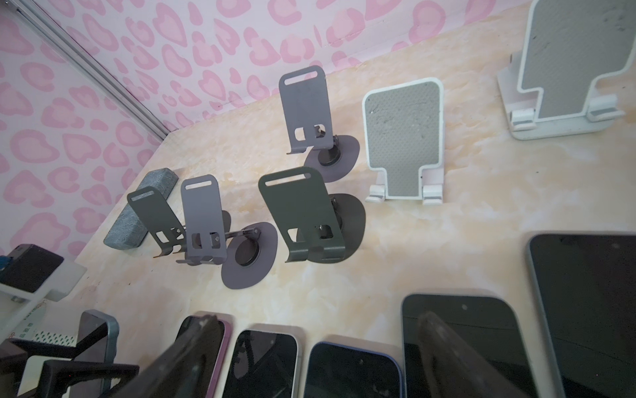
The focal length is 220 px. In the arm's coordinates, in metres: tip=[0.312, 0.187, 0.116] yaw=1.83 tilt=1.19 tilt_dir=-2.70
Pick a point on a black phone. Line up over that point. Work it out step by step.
Black phone: at (480, 318)
Going straight down, the gripper lands at: (371, 355)
Offset right in the image ≈ 0.076 m
Offset up in the image ≈ 0.015 m
Image right, in the arm's axes = (cos(yaw), sin(yaw)) = (cos(1.83), sin(1.83)) = (-0.256, 0.967)
Image up, in the arm's axes = (-sin(yaw), cos(yaw)) = (-0.967, -0.256)
Move = offset right × image right + offset up × image up = 0.076 × (-0.256, 0.967) + 0.015 × (-0.967, -0.256) = (-0.034, 0.070) m
Goal = tip + move = (0.312, 0.187) + (-0.034, 0.070) = (0.278, 0.257) m
Distance to move = √((-0.034)² + 0.070²) = 0.078 m
Lined up before moving (within 0.02 m)? 0.078 ≥ 0.02, so no
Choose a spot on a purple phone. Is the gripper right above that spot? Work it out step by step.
Purple phone: at (226, 326)
Going straight down, the gripper lands at: (371, 355)
Offset right in the image ≈ -0.152 m
Offset up in the image ≈ 0.033 m
Image right, in the arm's axes = (cos(yaw), sin(yaw)) = (cos(1.83), sin(1.83)) = (-0.256, 0.967)
Image up, in the arm's axes = (-sin(yaw), cos(yaw)) = (-0.967, -0.256)
Move = offset right × image right + offset up × image up = -0.152 × (-0.256, 0.967) + 0.033 × (-0.967, -0.256) = (0.007, -0.155) m
Goal = tip + move = (0.312, 0.187) + (0.007, -0.155) = (0.319, 0.032) m
Distance to move = √(0.007² + (-0.155)²) = 0.155 m
Lined up (within 0.02 m)? 0.155 ≥ 0.02, so no
